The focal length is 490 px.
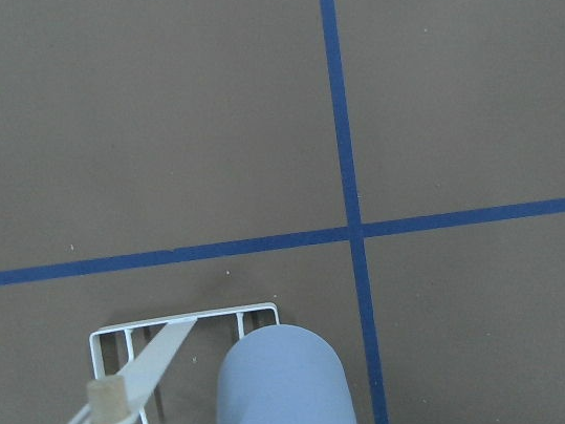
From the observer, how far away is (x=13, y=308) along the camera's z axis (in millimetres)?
342

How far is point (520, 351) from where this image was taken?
1.131 ft

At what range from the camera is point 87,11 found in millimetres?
338

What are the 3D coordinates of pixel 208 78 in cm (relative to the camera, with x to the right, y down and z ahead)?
(-5.2, -9.3, 33.9)

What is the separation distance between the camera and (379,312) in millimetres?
344

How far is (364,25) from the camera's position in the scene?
0.339 m

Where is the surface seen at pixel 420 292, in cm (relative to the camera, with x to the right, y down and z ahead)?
(9.8, 5.7, 34.4)

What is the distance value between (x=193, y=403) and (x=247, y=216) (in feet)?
0.450

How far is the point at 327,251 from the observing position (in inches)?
13.49

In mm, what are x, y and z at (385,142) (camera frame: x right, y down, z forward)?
(72, -49, 341)

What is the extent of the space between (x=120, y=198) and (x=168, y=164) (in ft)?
0.137

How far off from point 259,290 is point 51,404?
16.8 cm

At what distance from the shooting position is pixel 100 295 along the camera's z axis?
34.2cm

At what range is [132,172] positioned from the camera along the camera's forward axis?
1.118 ft

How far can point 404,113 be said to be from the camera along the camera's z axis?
341 millimetres

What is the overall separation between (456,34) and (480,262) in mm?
161

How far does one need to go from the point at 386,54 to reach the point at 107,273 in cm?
24.8

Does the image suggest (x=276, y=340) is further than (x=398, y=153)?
No

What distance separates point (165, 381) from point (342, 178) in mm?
189

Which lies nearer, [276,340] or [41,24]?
[276,340]
